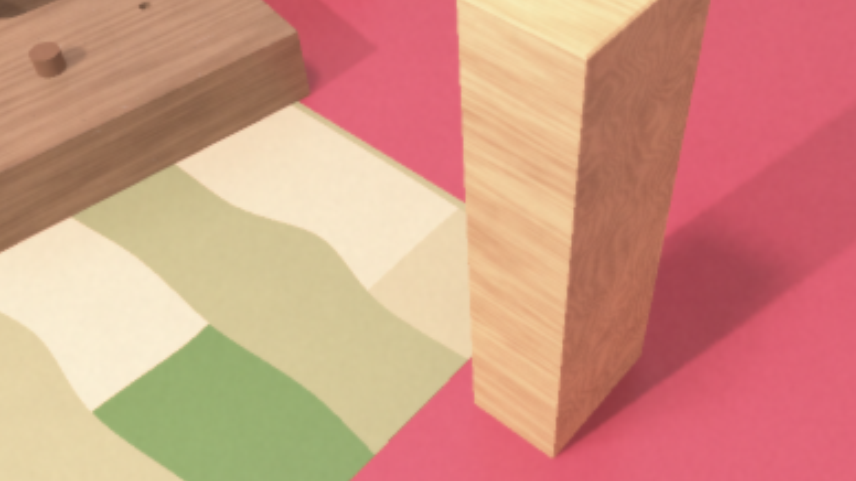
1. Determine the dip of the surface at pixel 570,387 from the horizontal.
roughly 90°
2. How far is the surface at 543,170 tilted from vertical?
roughly 0°
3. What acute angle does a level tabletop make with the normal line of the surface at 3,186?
roughly 1°
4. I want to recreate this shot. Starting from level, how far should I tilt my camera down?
roughly 50°
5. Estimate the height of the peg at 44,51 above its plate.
roughly 0.010 m
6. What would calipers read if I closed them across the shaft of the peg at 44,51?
roughly 0.014 m
